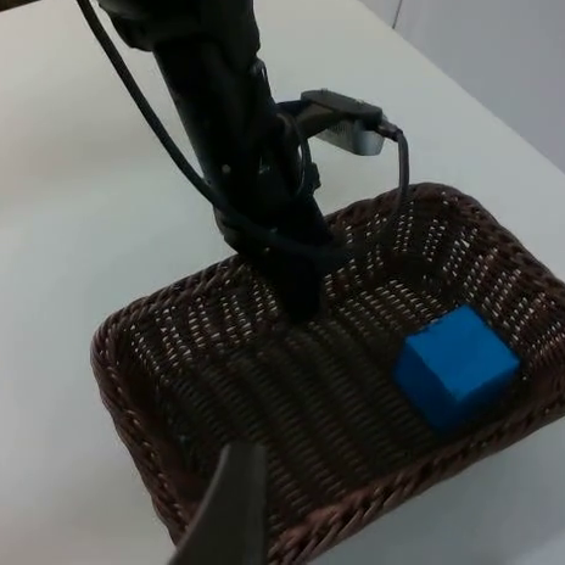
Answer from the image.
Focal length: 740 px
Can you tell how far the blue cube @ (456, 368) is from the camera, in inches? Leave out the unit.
18.4

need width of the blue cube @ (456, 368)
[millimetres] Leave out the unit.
72

